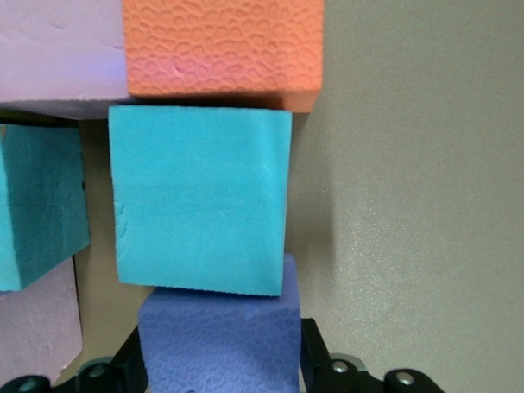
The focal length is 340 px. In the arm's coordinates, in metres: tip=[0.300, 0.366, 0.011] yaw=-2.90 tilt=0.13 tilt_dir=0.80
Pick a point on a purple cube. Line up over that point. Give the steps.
Purple cube: pixel (221, 346)
Where the gripper would land: (227, 330)
Gap right in the image ≈ 0.005 m
Gap up in the image ≈ 0.015 m, ignoring height (the point only appears below the landing spot because of the viewpoint)
Image right, in the arm's axes = (cos(yaw), sin(yaw)) = (cos(-2.90), sin(-2.90)) = (-0.971, -0.239)
Image up, in the arm's axes = (-sin(yaw), cos(yaw)) = (0.239, -0.971)
Move = gap right × image right + gap up × image up = 0.005 × (-0.971, -0.239) + 0.015 × (0.239, -0.971) = (-0.001, -0.016) m
Goal = tip + move = (0.300, 0.366) + (-0.001, -0.016) = (0.299, 0.350) m
Length of the move = √((-0.001)² + (-0.016)²) = 0.016 m
Lined up already (within 0.02 m)? 0.016 < 0.02, so yes
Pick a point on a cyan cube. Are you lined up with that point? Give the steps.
Cyan cube: pixel (201, 202)
Where the gripper would land: (227, 330)
Gap right in the image ≈ 0.001 m
Gap up in the image ≈ 0.071 m
Image right, in the arm's axes = (cos(yaw), sin(yaw)) = (cos(-2.90), sin(-2.90)) = (-0.971, -0.239)
Image up, in the arm's axes = (-sin(yaw), cos(yaw)) = (0.239, -0.971)
Move = gap right × image right + gap up × image up = 0.001 × (-0.971, -0.239) + 0.071 × (0.239, -0.971) = (0.016, -0.069) m
Goal = tip + move = (0.300, 0.366) + (0.016, -0.069) = (0.316, 0.297) m
Length of the move = √(0.016² + (-0.069)²) = 0.071 m
Lined up (within 0.02 m)? 0.071 ≥ 0.02, so no
